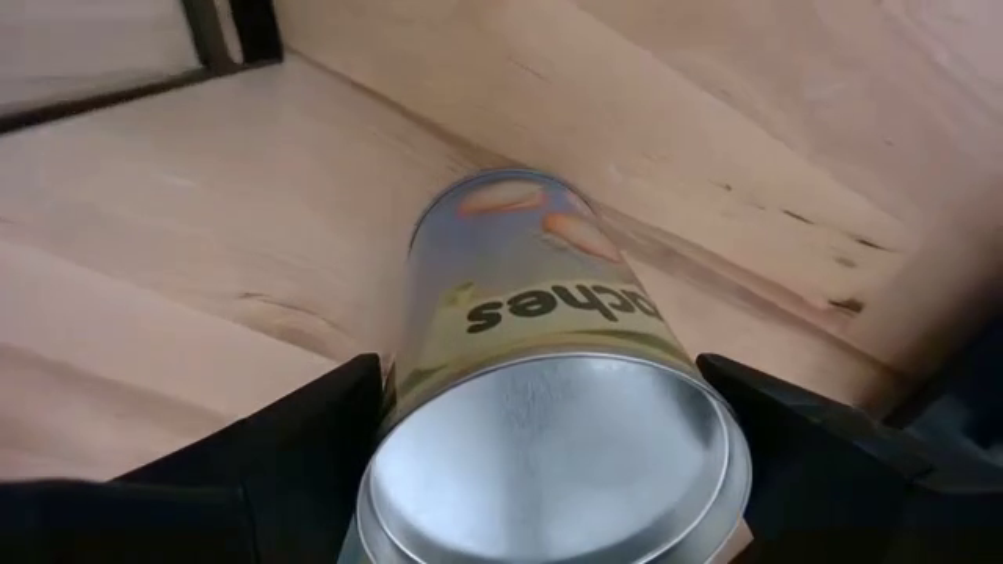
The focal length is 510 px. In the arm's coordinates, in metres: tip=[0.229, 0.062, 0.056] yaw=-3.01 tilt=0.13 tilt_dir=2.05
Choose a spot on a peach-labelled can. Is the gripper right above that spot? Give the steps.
Peach-labelled can: at (541, 409)
Where the gripper would land: (547, 371)
Error right in the picture ≈ -0.003 m
Error up in the picture ≈ 0.006 m, after correcting for the viewing angle (in raw pixels, the point is below the landing spot)
Picture right, in the arm's axes = (cos(yaw), sin(yaw)) = (cos(-3.01), sin(-3.01)) = (-0.991, -0.131)
Picture up, in the arm's axes = (-sin(yaw), cos(yaw)) = (0.131, -0.991)
Move = error right × picture right + error up × picture up = -0.003 × (-0.991, -0.131) + 0.006 × (0.131, -0.991) = (0.004, -0.006) m
Target = tip + move = (0.229, 0.062) + (0.004, -0.006) = (0.233, 0.056) m
Length of the move = √(0.004² + (-0.006)²) = 0.007 m
Lined up (within 0.02 m)? 0.007 < 0.02, so yes
